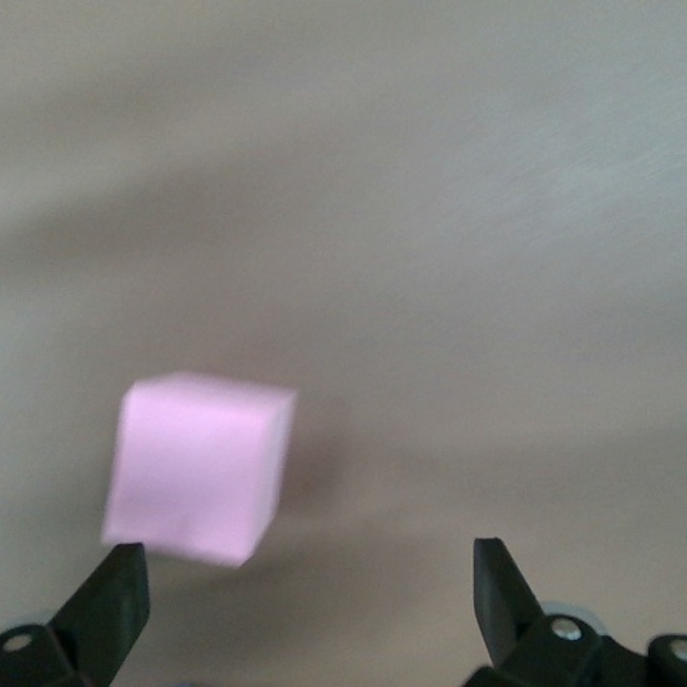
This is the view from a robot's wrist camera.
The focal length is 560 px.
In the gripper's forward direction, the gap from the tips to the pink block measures 5.7 centimetres.
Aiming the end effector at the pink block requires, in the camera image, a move up.
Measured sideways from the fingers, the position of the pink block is 4.7 centimetres to the left.
